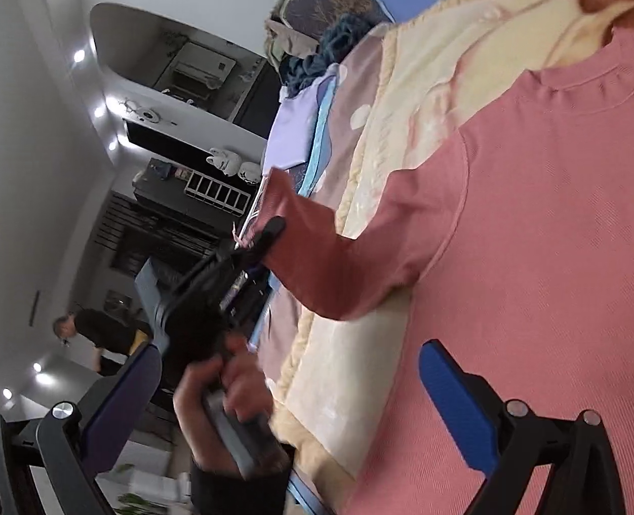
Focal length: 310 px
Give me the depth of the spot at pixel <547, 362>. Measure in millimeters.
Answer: 147 millimeters.
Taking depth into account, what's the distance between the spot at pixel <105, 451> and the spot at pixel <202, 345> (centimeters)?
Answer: 19.6 centimeters.
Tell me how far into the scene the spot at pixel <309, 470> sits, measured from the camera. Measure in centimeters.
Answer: 30.8 centimeters.
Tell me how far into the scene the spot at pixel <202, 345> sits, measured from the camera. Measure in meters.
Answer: 0.247 meters.
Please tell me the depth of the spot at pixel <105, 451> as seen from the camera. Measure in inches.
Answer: 2.2 inches.
